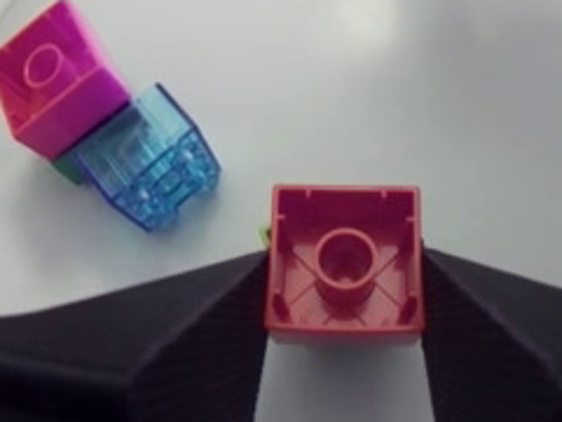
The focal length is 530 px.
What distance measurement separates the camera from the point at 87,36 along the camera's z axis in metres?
0.13

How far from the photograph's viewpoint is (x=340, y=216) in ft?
0.40

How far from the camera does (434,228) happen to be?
154mm

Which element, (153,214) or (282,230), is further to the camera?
(153,214)

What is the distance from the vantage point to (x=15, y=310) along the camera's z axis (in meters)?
0.16

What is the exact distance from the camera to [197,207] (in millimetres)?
163

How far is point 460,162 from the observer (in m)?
0.16

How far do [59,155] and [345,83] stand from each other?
0.307 feet

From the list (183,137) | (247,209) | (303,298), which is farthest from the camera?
(247,209)

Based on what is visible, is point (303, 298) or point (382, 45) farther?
point (382, 45)

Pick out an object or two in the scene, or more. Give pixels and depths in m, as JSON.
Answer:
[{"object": "red brick", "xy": [345, 261], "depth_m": 0.117}]

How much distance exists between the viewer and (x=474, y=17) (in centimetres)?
17.2

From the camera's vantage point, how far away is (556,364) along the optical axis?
0.05 meters

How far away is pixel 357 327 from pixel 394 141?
0.08 metres

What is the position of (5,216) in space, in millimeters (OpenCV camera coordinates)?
(-97, 5, 169)

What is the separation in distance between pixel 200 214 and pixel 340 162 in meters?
0.05

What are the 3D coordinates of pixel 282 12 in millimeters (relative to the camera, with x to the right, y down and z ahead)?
(0, -70, 181)
